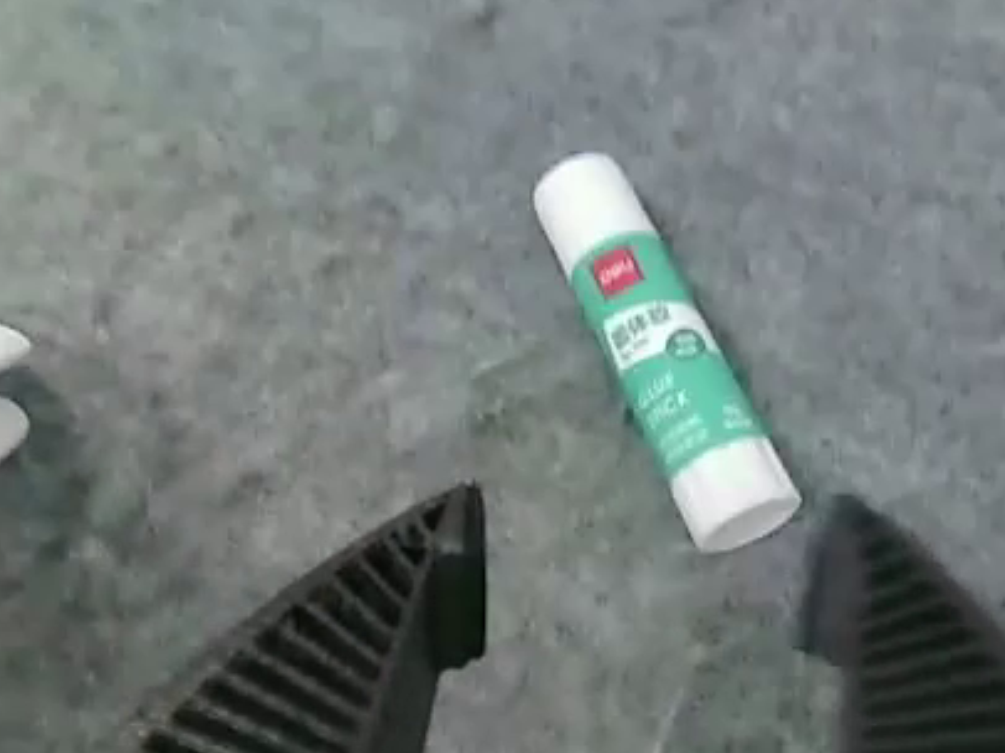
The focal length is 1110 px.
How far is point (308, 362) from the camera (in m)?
0.221
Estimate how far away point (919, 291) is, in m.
0.243
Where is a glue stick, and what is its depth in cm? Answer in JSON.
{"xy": [733, 489], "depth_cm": 19.2}
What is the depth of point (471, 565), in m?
0.114
